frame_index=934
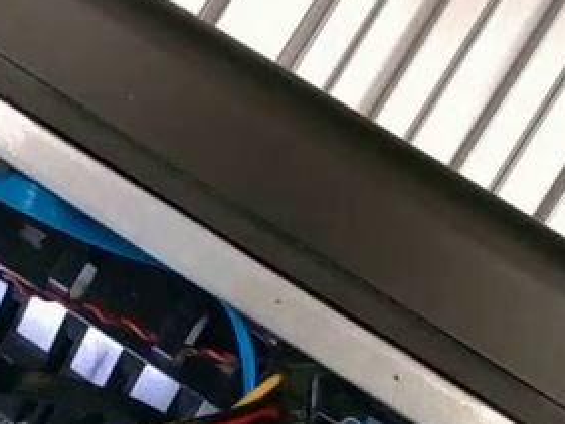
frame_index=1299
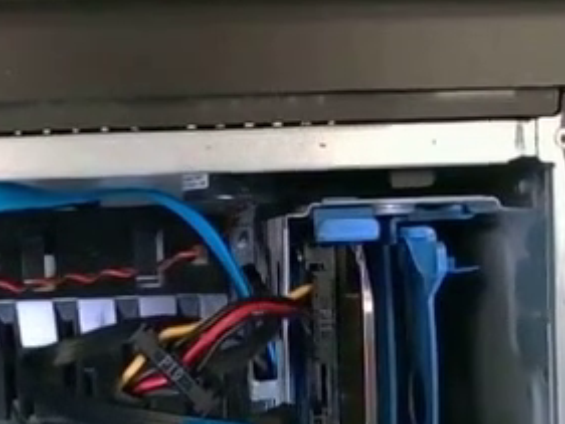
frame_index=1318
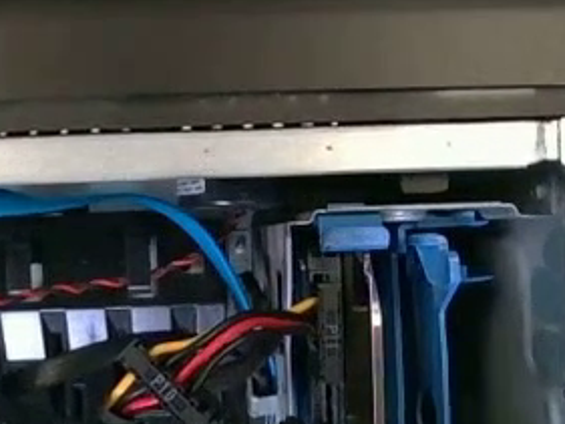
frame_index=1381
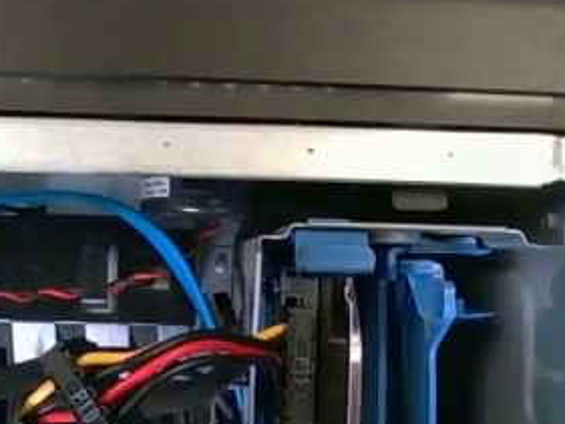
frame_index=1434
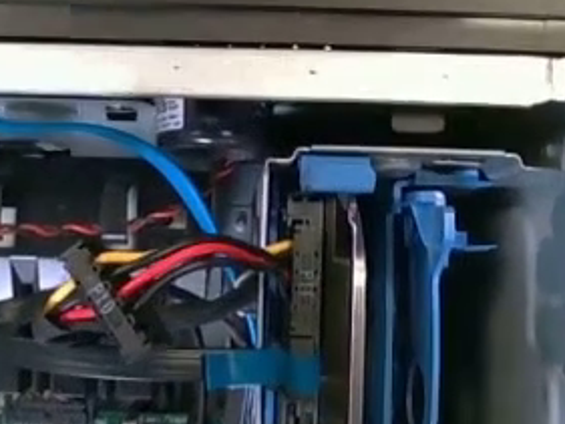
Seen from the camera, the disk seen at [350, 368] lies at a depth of 0.186m.
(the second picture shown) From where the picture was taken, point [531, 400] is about 0.229m away.
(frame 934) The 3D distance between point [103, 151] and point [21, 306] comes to 0.095m.
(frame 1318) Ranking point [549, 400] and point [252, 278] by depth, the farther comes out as point [252, 278].
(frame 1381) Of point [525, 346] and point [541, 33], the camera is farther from point [525, 346].
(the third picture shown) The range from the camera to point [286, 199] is 0.216m.
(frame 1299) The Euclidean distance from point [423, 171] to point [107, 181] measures 0.082m.
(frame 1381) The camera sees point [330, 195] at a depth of 0.176m.
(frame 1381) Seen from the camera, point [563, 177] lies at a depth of 0.164m.
